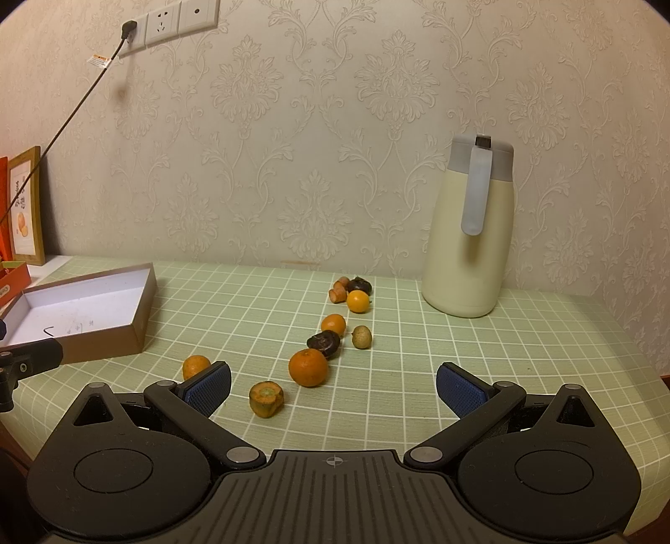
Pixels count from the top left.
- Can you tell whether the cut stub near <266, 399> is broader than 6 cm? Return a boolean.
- false
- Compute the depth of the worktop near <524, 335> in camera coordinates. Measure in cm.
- approx. 42 cm
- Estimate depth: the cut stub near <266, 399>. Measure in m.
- approx. 0.29 m
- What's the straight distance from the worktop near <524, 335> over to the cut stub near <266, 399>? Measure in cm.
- approx. 38 cm
